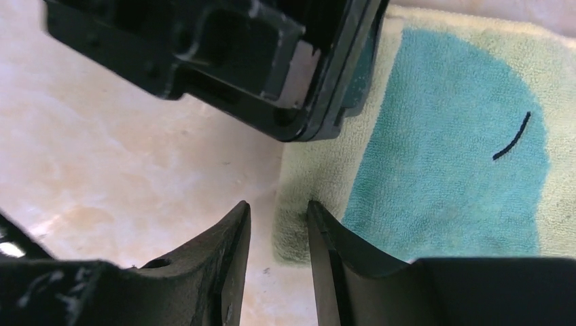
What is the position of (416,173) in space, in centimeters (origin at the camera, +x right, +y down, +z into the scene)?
(6.6, 0.4, 15.1)

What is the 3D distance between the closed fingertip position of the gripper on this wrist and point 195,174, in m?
0.047

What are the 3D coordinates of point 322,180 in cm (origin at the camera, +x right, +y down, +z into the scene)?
(1.7, 0.8, 14.4)

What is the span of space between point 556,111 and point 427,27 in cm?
8.5

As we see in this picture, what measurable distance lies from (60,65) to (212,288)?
131mm

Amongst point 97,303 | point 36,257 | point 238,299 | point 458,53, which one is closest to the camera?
point 97,303

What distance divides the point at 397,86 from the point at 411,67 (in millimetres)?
11

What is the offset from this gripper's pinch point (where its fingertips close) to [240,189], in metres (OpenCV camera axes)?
(-0.022, -0.007, 0.010)

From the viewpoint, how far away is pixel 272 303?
0.600 ft

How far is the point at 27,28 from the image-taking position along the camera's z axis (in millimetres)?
128

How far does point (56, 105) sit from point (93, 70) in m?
0.025

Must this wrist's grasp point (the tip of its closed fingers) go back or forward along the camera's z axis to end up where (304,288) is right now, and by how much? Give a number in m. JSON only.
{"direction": "forward", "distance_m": 0.033}

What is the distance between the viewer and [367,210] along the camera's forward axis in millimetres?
153

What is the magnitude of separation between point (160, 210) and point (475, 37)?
0.178 metres

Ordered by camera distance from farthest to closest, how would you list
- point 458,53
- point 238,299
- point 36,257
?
point 36,257 → point 458,53 → point 238,299

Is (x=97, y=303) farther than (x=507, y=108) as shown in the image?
No

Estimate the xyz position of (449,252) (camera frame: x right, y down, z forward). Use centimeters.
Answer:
(9.1, 4.9, 16.4)

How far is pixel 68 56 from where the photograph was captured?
13.3 centimetres

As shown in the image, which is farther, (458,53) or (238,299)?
(458,53)

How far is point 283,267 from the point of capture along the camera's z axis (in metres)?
0.176

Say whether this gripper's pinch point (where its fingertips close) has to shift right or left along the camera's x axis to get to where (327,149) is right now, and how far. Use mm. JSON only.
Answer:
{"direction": "right", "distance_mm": 22}

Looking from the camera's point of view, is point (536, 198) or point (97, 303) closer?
point (97, 303)

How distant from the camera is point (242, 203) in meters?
0.138

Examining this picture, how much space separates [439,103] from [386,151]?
34 mm

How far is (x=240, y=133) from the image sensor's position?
5.93 inches

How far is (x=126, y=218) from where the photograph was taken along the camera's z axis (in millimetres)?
157

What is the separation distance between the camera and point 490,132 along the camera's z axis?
15.1 cm
